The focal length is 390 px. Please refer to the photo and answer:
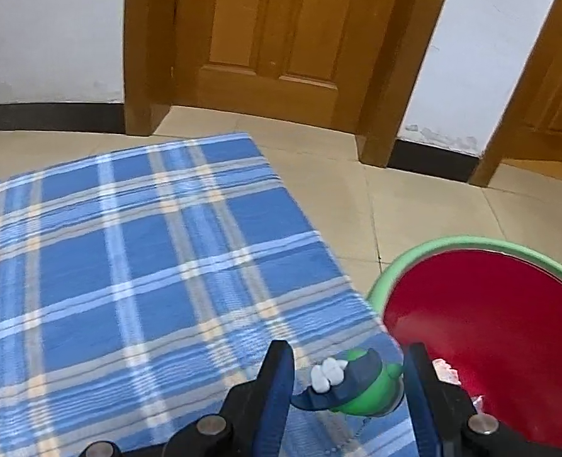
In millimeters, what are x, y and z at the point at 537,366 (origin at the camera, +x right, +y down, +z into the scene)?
(279, 153, 338)

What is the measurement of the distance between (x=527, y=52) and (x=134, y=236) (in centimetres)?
131.6

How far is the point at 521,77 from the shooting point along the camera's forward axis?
1.073 meters

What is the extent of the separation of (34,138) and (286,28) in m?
1.076

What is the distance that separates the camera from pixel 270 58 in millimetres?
1375

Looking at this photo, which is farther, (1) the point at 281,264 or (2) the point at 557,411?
(2) the point at 557,411

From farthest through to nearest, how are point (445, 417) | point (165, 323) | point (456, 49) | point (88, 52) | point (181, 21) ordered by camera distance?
1. point (181, 21)
2. point (88, 52)
3. point (456, 49)
4. point (165, 323)
5. point (445, 417)

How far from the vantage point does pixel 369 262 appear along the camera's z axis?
1047 millimetres

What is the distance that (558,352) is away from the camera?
0.308m

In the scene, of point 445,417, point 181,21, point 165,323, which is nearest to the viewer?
point 445,417

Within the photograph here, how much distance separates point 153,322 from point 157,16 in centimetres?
125.3

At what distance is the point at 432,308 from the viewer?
1.255ft

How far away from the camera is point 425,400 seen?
8.2cm

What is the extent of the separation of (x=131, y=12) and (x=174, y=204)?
109.0 centimetres

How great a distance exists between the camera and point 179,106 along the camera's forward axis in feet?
5.043

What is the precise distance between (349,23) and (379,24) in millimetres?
106

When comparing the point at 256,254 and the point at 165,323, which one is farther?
the point at 256,254

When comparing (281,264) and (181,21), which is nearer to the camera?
(281,264)

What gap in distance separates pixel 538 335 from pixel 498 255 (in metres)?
0.110

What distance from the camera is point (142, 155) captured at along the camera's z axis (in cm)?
33.8

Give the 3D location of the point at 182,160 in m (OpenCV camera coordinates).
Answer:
(-0.091, -0.061, 0.340)

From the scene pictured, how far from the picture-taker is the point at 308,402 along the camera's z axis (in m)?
0.112

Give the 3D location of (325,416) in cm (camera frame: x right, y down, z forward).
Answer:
(2.1, 9.9, 18.7)
